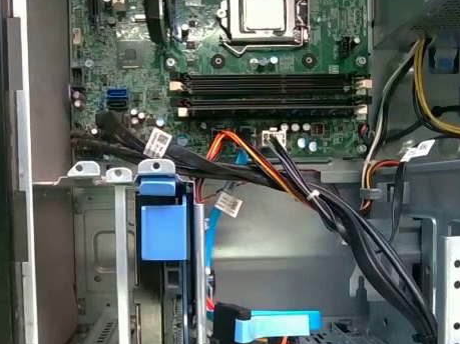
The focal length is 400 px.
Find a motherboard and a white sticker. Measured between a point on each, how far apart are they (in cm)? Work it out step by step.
Motherboard: at (195, 49), depth ≈ 32.2 cm
White sticker: at (228, 204), depth ≈ 29.1 cm
Offset across the image ≈ 12.9 cm
Depth offset = 32.2 − 29.1 = 3.1 cm
Distance = √(offset across the image² + depth offset²) = √(12.9² + 3.1²) = 13.3 cm
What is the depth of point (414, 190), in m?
0.26
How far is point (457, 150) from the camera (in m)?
0.31
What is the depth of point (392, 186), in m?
0.29
